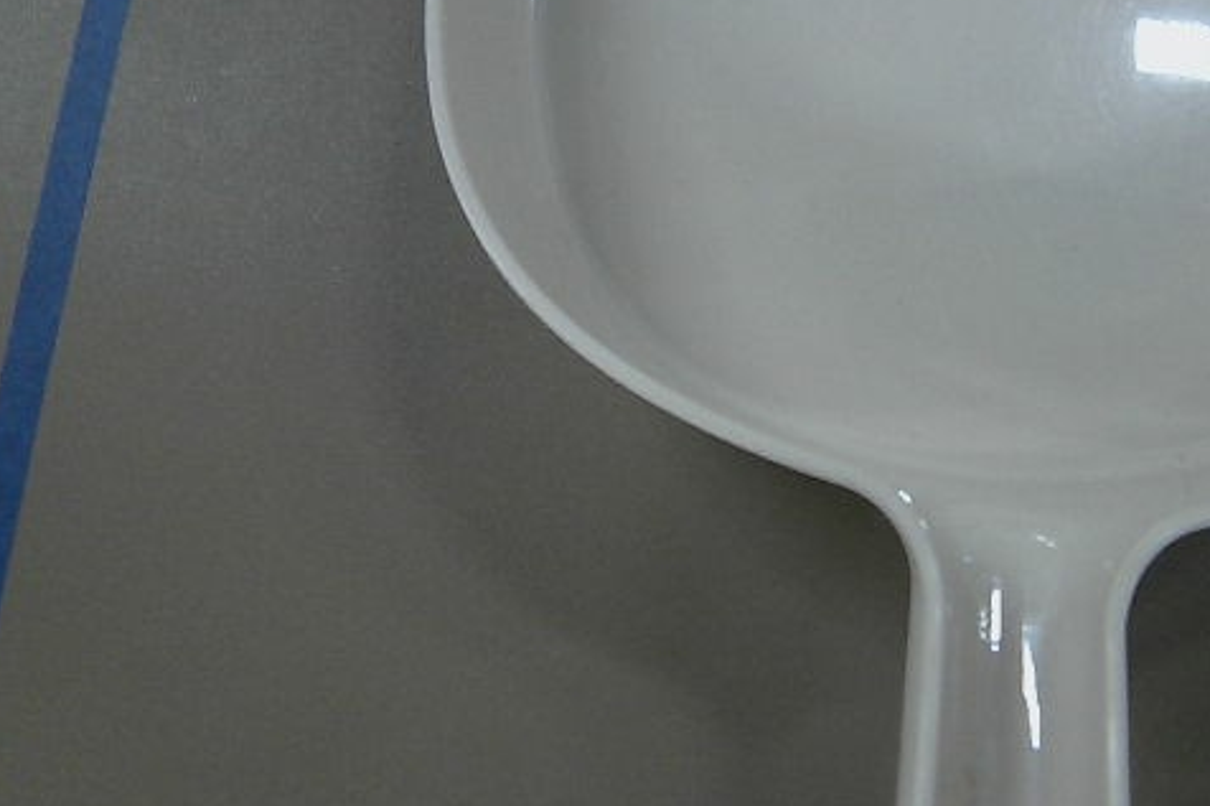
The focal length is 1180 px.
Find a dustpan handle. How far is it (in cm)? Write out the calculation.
Location: (1012, 794)
Opposite edges: (907, 722), (1126, 723)
Size in pixels = sqrt((1126 - 907)**2 + (723 - 722)**2) = 219 px
Actual size ~ 3.0 cm
Depth = focal length * actual size / size in pixels = 1180 * 3.0 / 219 = 16.2 cm
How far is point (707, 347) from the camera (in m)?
0.244
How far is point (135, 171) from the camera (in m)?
0.255
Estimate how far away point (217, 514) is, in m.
0.240
